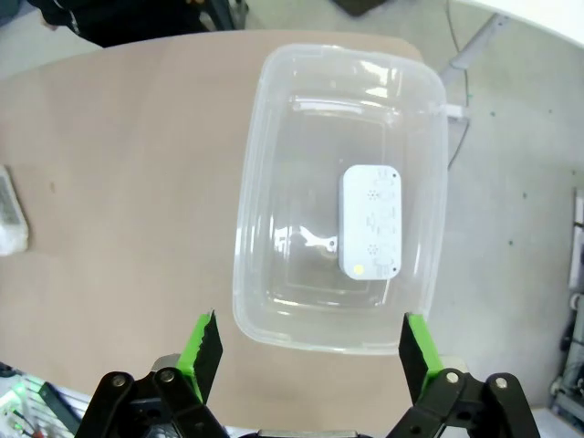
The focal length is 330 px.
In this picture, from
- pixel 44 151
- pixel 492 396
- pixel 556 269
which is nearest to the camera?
pixel 492 396

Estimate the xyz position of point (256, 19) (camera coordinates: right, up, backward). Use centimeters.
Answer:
(-16.9, 98.7, -136.2)

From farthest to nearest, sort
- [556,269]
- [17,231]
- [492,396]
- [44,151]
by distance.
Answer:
1. [556,269]
2. [44,151]
3. [17,231]
4. [492,396]

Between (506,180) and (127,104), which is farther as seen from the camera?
(506,180)

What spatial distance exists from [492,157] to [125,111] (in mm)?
1510

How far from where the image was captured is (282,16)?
1.358m

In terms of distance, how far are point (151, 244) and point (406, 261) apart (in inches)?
13.81

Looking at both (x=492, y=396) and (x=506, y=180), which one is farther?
(x=506, y=180)

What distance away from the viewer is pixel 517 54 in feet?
4.395

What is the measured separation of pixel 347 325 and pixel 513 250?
133.7 centimetres

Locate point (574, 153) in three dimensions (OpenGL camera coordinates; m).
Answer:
(1.567, 0.404, -1.322)

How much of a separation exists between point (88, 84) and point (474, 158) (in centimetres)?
148.8

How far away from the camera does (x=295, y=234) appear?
1.419 feet

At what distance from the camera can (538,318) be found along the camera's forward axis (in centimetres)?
132.4

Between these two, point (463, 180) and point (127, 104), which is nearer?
point (127, 104)

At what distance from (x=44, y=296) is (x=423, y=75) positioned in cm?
65.4

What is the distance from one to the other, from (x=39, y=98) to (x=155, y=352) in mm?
497

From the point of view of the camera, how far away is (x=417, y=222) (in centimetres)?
42.5

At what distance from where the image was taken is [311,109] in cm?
43.3

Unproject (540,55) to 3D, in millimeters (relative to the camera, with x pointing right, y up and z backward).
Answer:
(1438, 991, -1334)

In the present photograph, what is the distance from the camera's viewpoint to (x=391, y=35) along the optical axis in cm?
134.5

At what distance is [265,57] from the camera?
1.427 feet

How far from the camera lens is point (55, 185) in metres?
0.445
